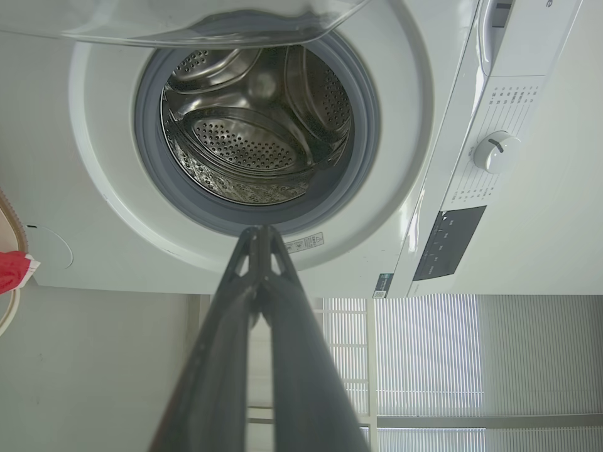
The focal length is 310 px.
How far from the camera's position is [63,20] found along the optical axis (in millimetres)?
316

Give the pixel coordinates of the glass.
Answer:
(129, 19)

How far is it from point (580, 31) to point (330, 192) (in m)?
0.364

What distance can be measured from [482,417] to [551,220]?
2567 millimetres

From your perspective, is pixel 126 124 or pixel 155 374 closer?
pixel 126 124

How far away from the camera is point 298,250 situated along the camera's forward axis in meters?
0.547

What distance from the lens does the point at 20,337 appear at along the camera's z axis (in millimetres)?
563

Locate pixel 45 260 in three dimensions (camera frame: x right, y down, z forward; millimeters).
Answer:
(-484, 66, 530)

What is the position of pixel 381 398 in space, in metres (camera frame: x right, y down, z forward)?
(0.612, 1.335, 2.478)

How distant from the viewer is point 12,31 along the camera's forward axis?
0.316 metres

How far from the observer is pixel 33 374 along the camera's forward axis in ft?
1.965

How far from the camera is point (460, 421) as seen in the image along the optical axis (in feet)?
8.084

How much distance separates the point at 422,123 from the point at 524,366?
250.0cm

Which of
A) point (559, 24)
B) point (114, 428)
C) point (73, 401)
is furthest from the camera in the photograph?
point (114, 428)

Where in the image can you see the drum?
(255,137)

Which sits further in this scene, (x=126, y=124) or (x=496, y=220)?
(x=496, y=220)

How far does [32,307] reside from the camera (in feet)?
1.953

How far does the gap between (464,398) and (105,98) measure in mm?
2990

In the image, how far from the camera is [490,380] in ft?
8.004
